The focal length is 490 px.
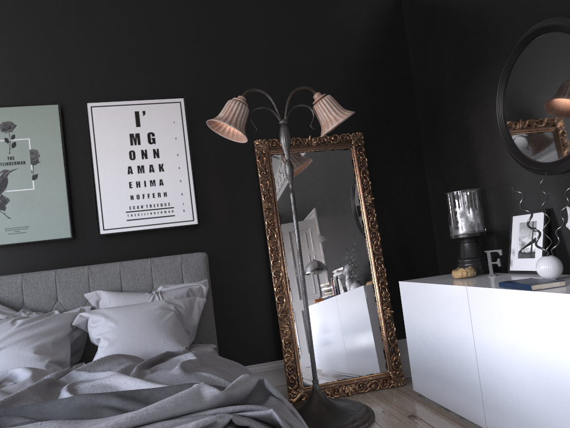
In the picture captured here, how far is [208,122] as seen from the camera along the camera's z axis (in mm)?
3509

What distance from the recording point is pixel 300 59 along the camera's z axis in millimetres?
4382

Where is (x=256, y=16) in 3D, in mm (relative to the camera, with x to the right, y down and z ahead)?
(-251, -1816, 4326)

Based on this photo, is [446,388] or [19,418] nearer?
[19,418]

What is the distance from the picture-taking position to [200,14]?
4.23m

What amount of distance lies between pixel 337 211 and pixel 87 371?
7.89 ft

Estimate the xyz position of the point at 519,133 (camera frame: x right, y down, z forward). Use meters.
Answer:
(1.54, -0.60, 3.26)

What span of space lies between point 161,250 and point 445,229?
243cm

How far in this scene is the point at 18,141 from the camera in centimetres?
379

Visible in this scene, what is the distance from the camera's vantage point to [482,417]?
2.91 meters

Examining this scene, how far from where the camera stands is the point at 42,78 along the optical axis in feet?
12.8

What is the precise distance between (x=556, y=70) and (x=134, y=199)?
306cm

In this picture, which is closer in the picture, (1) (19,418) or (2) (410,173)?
(1) (19,418)

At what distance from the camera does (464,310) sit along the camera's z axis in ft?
9.79

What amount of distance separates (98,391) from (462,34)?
3.49m

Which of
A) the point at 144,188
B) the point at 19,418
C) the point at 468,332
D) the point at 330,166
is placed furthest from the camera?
the point at 330,166

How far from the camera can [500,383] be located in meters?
2.71

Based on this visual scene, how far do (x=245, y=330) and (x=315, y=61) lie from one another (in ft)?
7.99

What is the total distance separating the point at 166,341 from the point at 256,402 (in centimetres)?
143

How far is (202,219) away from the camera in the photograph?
4088 mm

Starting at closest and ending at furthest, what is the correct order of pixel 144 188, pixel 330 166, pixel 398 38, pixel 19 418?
pixel 19 418 < pixel 144 188 < pixel 330 166 < pixel 398 38

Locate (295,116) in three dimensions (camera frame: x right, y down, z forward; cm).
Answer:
(9, -94, 433)

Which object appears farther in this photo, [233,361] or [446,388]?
[446,388]
